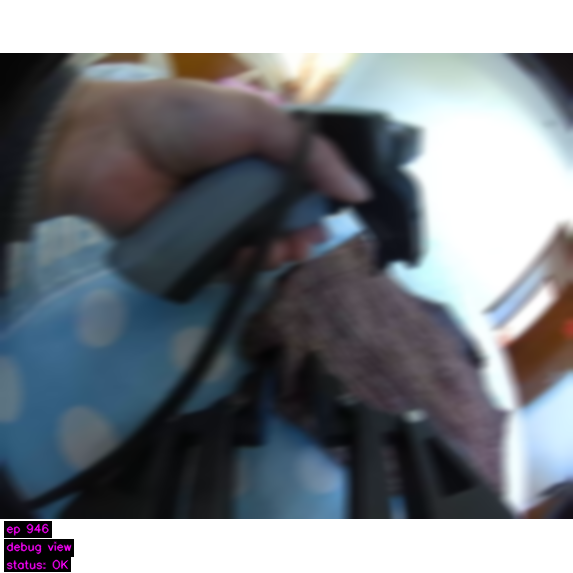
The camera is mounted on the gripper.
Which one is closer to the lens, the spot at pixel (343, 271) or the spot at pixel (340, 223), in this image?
The spot at pixel (343, 271).
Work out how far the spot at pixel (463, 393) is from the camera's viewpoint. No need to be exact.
0.16 m.
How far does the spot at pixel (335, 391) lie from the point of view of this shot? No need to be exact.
0.09 m.
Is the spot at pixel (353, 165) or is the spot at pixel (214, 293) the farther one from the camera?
The spot at pixel (214, 293).
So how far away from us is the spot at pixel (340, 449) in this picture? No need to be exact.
0.09 m.
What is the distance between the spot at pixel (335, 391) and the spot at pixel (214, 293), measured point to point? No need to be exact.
0.09 m.
